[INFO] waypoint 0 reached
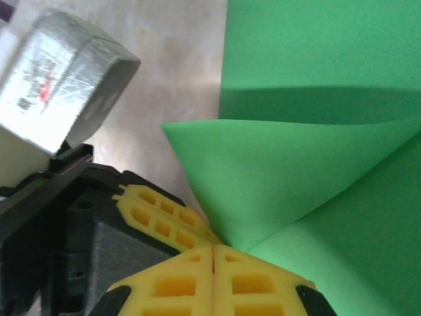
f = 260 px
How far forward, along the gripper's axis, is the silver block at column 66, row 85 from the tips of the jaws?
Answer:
In the gripper's forward direction, the gap from the tips to the silver block at column 66, row 85 measures 0.7 inches.
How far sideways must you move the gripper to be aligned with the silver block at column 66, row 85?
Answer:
The lateral move that lines the hand up with the silver block at column 66, row 85 is 1.9 inches left.
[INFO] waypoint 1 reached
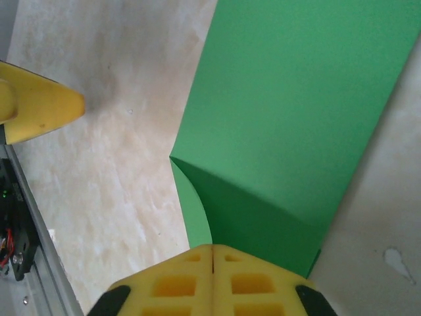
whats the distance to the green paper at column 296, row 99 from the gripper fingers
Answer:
Right now, the green paper at column 296, row 99 is 2.9 inches from the gripper tips.
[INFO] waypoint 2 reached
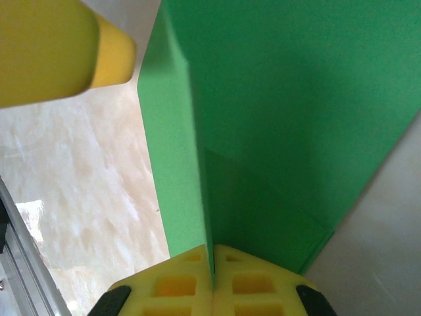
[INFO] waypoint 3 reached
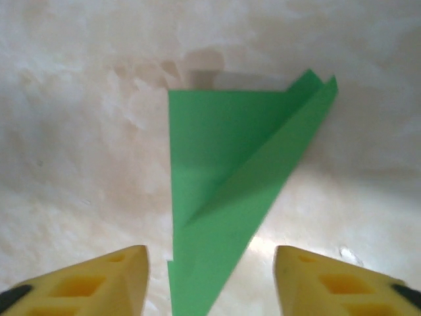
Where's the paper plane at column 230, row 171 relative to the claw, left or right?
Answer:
To grasp the paper plane at column 230, row 171, the jaws have to slide right.
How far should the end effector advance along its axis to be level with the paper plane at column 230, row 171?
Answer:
Measured along the approach axis, the fingertips are short of the paper plane at column 230, row 171 by 1.9 inches.
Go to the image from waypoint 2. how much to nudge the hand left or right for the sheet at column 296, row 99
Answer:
Seen from the wrist camera, the sheet at column 296, row 99 is offset from the fingertips by 0.9 inches right.
